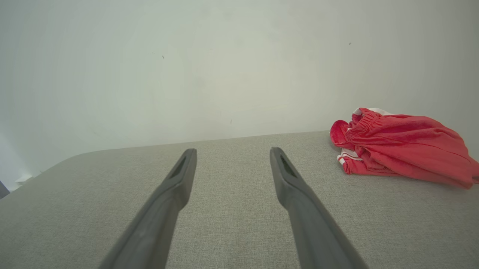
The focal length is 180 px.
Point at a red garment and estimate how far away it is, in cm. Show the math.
Location: (394, 145)
Endpoints: (402, 175), (409, 115)
Span in pixels = √((409 − 402)² + (175 − 115)²) = 60 px
Actual span ≈ 9.6 cm
Depth = focal length × actual span ÷ span in pixels = 180 × 9.6 ÷ 60 = 28.8 cm
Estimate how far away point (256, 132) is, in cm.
67.8
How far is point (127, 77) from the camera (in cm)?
64.3
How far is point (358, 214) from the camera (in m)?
0.238
